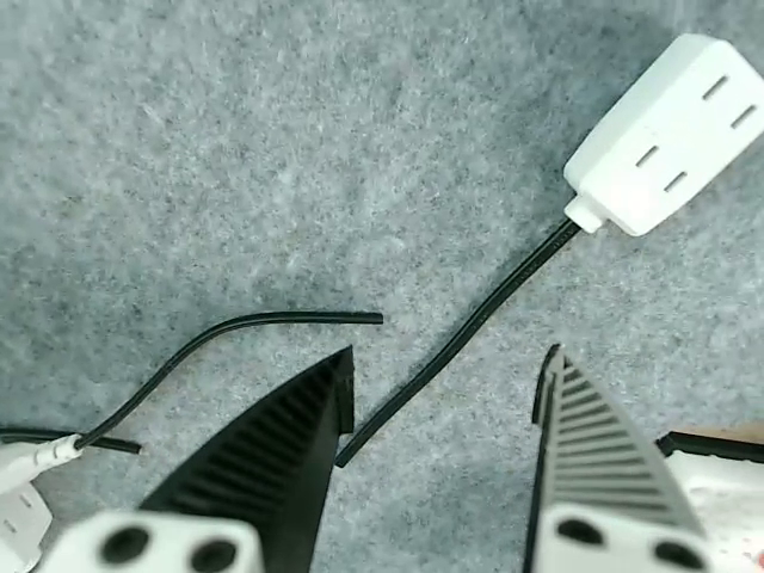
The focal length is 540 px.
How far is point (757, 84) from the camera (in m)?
0.134
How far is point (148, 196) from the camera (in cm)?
16.4
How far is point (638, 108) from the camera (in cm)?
14.2
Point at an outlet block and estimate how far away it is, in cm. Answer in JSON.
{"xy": [663, 134], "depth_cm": 14.1}
